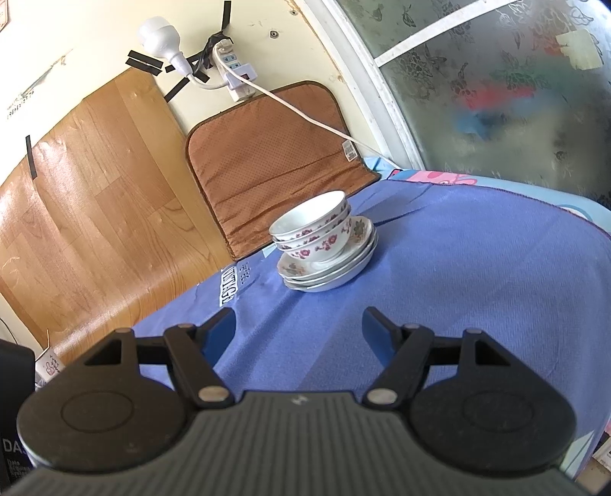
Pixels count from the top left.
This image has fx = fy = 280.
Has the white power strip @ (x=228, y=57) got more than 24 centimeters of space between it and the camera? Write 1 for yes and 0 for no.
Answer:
1
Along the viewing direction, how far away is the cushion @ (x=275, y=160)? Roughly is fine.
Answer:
62 centimeters.
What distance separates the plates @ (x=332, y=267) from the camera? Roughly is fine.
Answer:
27 centimeters.
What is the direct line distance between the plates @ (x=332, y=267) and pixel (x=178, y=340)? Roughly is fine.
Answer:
20 centimeters.
